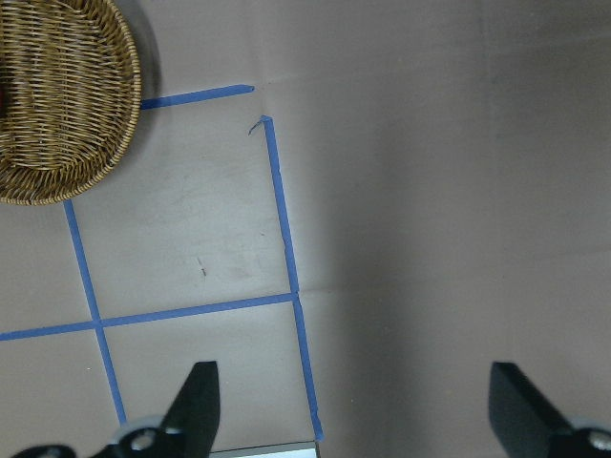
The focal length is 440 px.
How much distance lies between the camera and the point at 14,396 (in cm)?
53.0

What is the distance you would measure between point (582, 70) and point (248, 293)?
43.1 cm

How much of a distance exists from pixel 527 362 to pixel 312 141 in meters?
0.358

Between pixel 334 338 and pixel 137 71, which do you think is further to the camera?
pixel 334 338

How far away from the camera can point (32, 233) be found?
1.622 ft

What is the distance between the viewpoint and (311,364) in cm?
52.1

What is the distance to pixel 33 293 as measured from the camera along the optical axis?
507 mm

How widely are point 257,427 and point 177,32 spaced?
17.99 inches

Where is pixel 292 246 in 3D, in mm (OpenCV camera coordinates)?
(-17, 18, 496)

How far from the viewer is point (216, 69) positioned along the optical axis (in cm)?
46.3

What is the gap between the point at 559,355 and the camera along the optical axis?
518 mm

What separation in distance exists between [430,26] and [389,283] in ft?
0.909

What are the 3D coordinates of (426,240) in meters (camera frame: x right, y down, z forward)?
(0.132, 0.011, 0.494)

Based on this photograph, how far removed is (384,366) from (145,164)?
0.355 metres

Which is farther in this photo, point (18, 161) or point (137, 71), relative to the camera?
point (18, 161)

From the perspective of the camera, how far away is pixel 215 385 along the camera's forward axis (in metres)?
0.143

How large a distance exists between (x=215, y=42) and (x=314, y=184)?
180 mm

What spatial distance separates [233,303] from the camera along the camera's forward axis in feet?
1.668

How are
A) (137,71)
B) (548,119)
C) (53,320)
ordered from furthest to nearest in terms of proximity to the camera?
(53,320) > (548,119) > (137,71)

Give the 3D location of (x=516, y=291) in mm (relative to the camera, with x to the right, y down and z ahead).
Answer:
(237, 69, 504)

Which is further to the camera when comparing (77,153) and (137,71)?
(77,153)

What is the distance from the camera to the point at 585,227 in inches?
19.34

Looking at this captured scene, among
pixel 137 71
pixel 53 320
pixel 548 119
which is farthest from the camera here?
pixel 53 320
